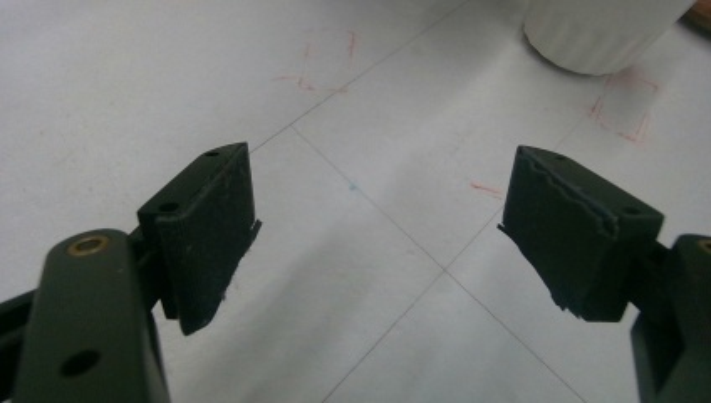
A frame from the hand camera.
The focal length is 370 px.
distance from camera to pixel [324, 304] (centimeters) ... 13.3
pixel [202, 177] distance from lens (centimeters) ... 8.5
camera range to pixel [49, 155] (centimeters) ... 15.2
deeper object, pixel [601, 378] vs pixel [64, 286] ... pixel [601, 378]
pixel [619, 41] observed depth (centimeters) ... 16.5
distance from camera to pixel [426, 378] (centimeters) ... 12.5
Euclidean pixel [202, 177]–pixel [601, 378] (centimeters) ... 14.7
